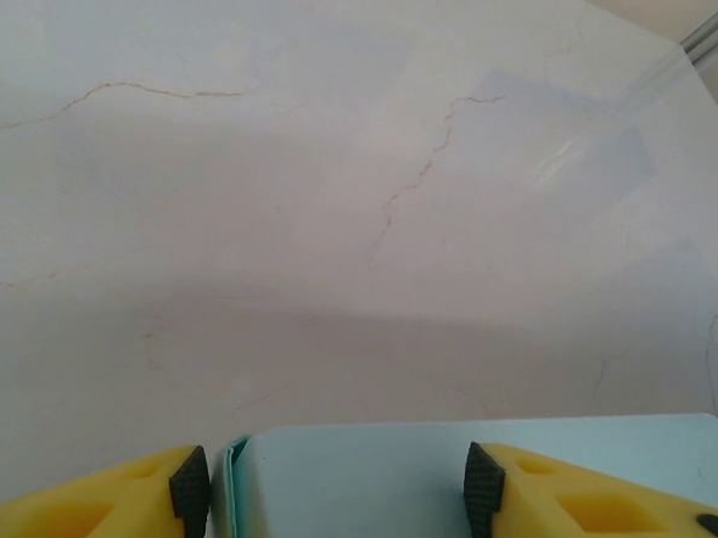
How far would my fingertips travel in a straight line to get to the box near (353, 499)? about 0.006 m
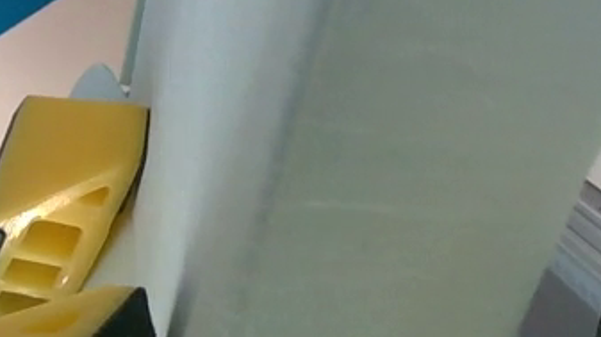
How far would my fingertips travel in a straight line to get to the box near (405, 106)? about 0.037 m
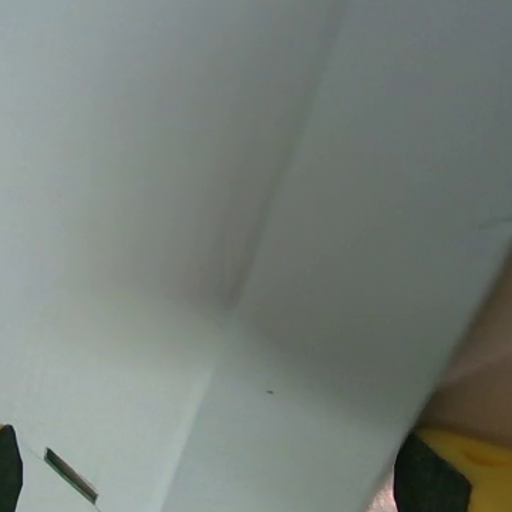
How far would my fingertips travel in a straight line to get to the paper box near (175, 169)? about 0.054 m
